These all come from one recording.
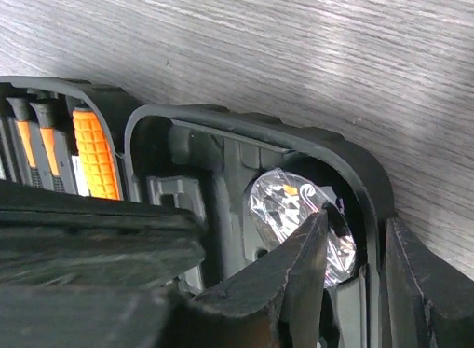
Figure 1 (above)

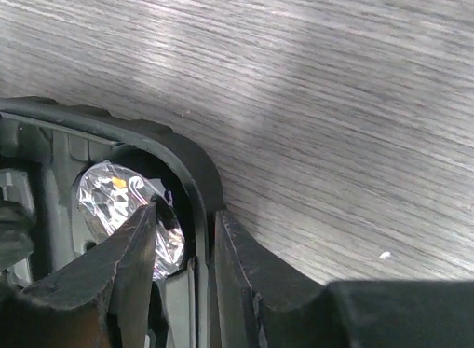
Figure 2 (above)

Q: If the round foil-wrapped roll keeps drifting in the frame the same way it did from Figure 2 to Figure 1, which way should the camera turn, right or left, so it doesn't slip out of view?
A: right
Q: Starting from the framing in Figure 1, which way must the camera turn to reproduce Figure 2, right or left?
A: right
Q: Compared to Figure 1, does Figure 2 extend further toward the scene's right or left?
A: right
